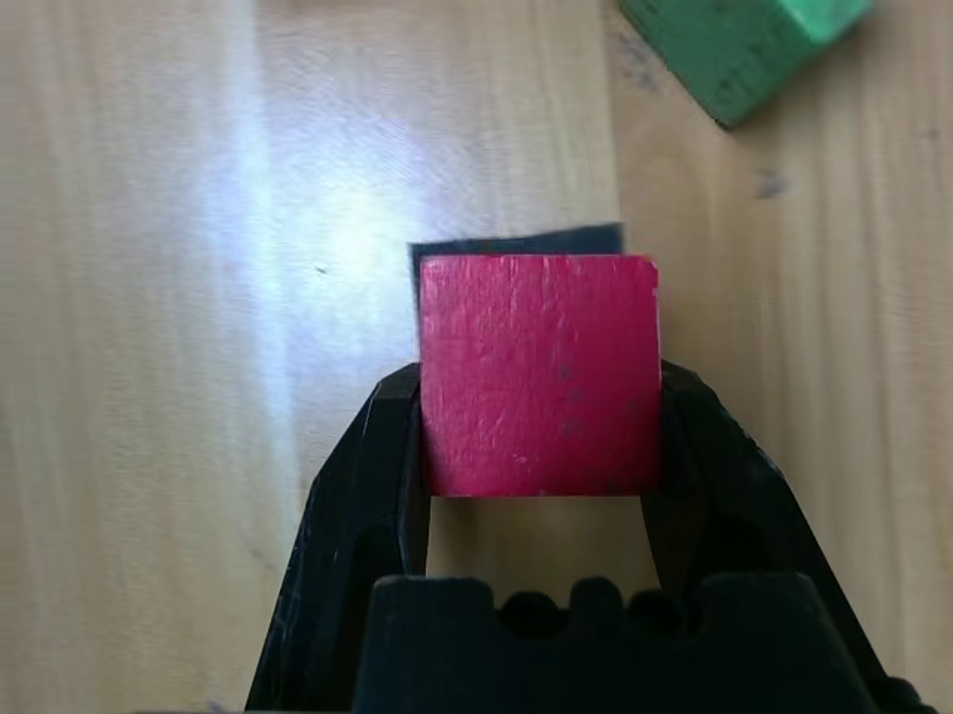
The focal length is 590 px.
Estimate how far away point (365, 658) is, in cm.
5.7
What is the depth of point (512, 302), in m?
0.103
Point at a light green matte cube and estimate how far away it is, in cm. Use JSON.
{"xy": [733, 51], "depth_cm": 11.6}
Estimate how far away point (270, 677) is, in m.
0.063
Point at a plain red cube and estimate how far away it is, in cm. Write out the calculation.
Position in the image: (541, 365)
Endpoints: (422, 376), (660, 376)
Size in pixels = 660 - 422 = 238 px
Physical size: about 4.2 cm
Distance from the camera = focal length * physical size / size in pixels = 590 * 4.2 / 238 = 10.4 cm
